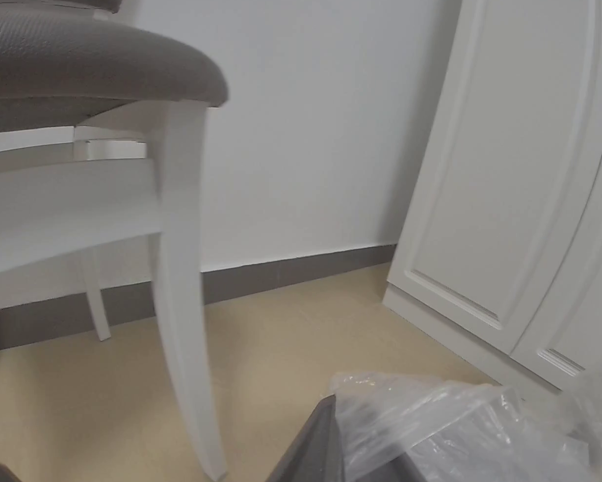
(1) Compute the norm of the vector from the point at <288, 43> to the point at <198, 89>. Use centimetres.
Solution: 54 centimetres
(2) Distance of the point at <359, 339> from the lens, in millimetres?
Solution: 589 millimetres
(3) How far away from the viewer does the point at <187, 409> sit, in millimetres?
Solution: 197 millimetres
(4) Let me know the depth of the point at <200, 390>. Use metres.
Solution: 0.19 metres
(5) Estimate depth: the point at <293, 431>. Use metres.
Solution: 0.34 metres
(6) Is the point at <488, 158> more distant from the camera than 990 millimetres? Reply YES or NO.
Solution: NO
